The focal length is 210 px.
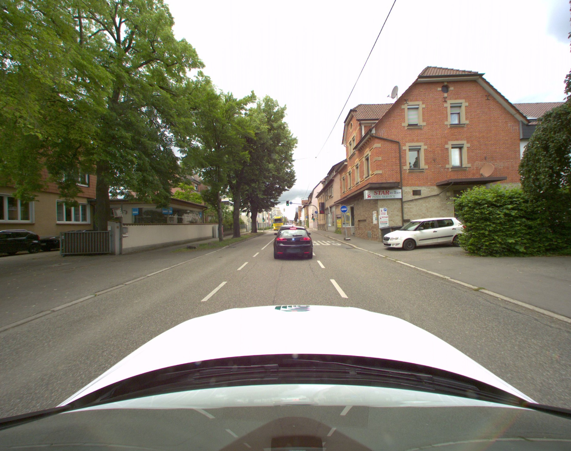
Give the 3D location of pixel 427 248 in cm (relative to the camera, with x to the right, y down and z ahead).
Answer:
(678, 118, 1049)

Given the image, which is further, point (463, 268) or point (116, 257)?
point (116, 257)

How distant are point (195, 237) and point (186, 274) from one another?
52.2 ft

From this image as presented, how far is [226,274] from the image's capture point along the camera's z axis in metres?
6.86

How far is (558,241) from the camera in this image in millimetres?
7751

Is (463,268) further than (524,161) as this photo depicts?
No

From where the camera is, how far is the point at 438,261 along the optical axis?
770cm

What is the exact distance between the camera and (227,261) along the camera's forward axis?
31.0ft

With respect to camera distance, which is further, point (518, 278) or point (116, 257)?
point (116, 257)

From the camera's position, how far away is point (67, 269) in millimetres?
8476

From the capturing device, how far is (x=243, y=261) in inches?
370

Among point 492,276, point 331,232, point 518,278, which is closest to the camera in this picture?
point 518,278

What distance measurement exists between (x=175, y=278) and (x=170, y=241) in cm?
1202

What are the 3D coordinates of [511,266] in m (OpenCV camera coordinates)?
(6.45, 1.21, 6.20)

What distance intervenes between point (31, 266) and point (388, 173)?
19.6 metres

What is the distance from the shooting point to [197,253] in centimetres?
1323

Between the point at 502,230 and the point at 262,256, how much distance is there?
31.2 ft

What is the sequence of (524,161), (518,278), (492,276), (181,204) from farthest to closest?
(181,204) > (524,161) > (492,276) > (518,278)

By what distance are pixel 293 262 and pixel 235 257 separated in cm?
346

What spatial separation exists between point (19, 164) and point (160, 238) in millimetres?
7782

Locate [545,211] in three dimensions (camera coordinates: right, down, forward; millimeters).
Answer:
(9160, -449, 7639)

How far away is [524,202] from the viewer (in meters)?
7.89

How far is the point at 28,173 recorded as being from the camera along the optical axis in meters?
11.1
